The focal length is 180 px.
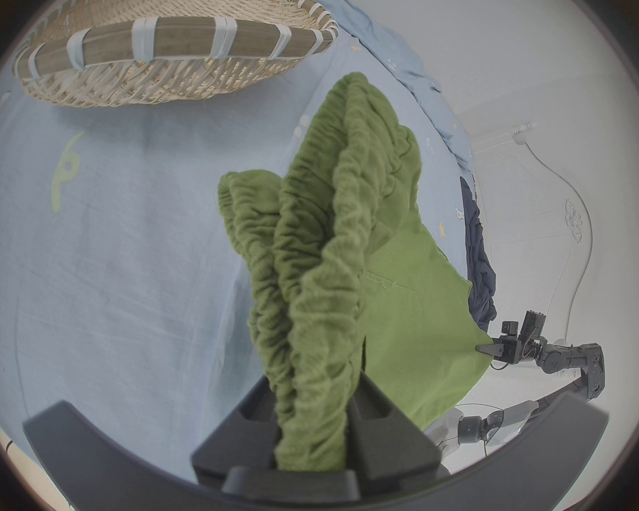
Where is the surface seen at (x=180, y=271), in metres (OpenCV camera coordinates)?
(-0.078, 0.009, 0.086)

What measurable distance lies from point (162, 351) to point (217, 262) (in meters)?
0.062

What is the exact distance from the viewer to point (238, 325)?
4.02 inches

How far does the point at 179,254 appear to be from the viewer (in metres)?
0.087

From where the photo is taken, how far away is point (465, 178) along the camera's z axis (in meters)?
0.722

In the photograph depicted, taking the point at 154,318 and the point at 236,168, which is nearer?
the point at 154,318

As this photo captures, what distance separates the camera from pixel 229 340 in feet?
0.320

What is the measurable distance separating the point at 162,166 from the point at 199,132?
3.5cm

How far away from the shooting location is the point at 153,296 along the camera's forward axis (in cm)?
7.6

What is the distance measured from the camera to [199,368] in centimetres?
8.4

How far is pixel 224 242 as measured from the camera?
10.3 centimetres

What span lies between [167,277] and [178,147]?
8.2 cm

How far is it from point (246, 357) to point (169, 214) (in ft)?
0.325

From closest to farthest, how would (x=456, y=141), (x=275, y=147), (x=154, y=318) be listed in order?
(x=154, y=318) → (x=275, y=147) → (x=456, y=141)

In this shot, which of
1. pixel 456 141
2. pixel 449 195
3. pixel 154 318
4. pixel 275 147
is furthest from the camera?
pixel 456 141

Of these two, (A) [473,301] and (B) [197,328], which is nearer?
(B) [197,328]

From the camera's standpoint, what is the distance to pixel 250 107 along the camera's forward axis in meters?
0.117

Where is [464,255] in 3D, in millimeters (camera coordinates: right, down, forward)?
(435, 0, 461)

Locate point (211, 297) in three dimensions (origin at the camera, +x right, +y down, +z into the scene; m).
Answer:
(-0.063, 0.024, 0.095)

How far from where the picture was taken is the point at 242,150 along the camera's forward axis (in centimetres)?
11.3

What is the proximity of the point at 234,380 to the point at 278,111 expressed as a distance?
211 mm

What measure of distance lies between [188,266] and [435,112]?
812mm

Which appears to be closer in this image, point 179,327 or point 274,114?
point 179,327
